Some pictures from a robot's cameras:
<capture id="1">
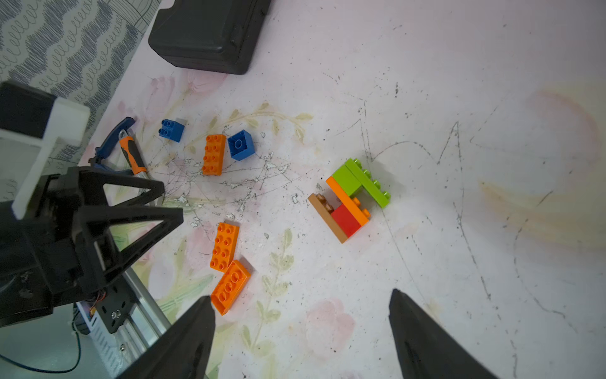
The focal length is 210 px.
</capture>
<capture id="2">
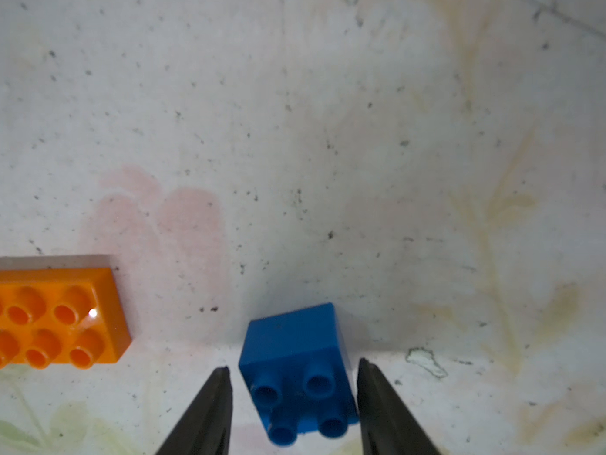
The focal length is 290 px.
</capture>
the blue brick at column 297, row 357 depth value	8.6 centimetres
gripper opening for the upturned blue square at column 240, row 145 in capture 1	3.9 centimetres
